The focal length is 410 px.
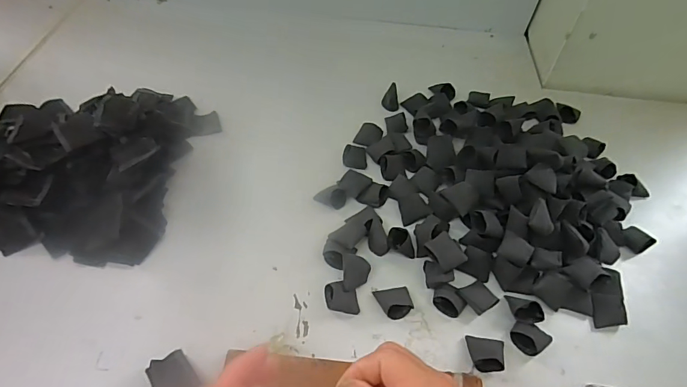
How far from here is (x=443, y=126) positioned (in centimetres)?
64.3

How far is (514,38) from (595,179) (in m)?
0.410

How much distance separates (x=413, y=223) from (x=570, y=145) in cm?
25.4

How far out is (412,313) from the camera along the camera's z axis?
49.0 centimetres

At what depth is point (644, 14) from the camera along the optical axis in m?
0.653

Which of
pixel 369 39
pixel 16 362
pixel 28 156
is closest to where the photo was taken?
pixel 16 362

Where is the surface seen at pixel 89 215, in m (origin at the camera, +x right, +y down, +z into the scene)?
(-0.329, 0.029, 0.534)

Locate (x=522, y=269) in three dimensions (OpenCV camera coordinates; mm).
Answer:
(215, 91, 491)

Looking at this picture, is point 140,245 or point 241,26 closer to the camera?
point 140,245

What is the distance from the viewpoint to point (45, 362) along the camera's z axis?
445 millimetres

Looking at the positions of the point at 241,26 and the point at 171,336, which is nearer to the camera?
the point at 171,336

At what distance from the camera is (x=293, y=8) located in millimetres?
951

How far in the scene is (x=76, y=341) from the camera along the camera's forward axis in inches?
17.99

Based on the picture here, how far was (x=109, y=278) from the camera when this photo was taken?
502mm

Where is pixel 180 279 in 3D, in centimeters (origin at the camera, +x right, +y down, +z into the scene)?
(-20.0, 10.6, 50.7)

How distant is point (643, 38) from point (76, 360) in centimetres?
94.8

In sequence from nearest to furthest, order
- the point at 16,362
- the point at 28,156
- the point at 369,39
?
the point at 16,362 < the point at 28,156 < the point at 369,39

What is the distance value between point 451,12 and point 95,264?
0.812 metres

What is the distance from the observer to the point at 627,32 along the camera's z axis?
674mm

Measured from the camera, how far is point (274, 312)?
1.592 ft

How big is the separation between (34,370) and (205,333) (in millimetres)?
175

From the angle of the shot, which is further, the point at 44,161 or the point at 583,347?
the point at 44,161

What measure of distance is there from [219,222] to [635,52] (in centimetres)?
75.8
